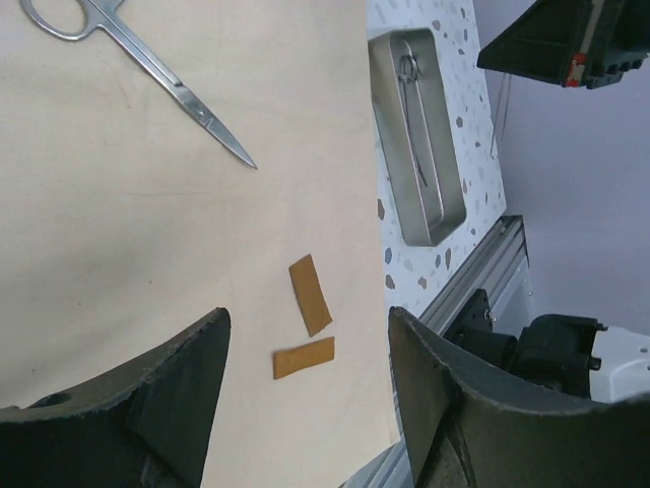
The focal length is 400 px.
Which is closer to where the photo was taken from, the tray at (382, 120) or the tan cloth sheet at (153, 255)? tan cloth sheet
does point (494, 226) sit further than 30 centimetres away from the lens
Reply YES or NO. YES
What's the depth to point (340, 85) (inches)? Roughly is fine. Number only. 13
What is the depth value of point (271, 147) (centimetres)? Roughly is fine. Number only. 27
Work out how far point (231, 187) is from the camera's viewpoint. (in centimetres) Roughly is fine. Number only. 25
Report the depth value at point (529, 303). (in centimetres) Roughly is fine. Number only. 69
